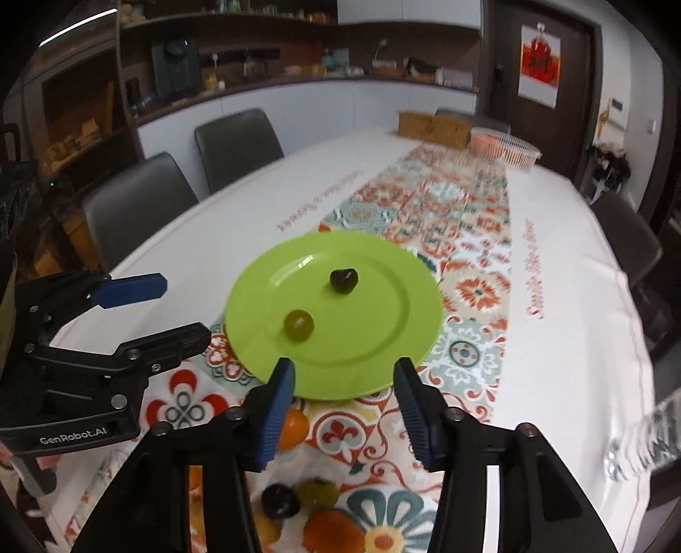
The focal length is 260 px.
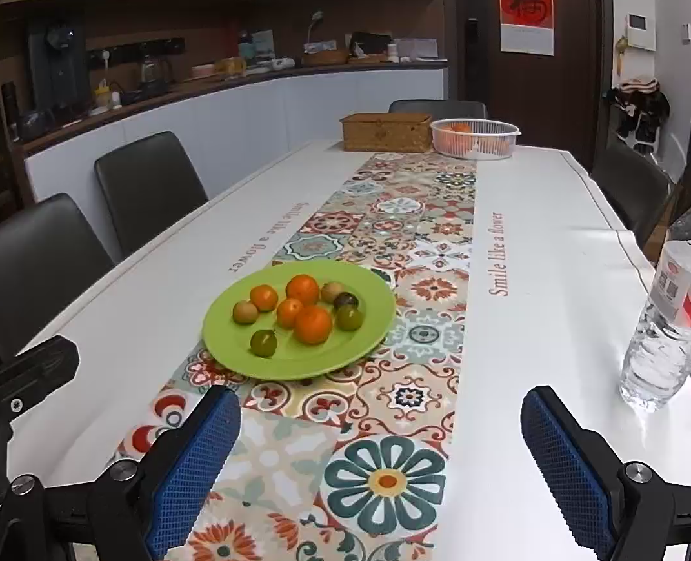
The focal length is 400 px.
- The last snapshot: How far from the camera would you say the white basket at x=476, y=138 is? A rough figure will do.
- 96 centimetres
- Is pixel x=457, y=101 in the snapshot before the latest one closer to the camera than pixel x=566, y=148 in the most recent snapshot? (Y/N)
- Y
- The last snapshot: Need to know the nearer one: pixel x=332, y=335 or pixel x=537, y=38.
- pixel x=332, y=335
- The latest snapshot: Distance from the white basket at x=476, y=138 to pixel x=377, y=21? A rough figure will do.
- 150 centimetres
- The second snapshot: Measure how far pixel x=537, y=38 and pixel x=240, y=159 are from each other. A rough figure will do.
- 185 centimetres
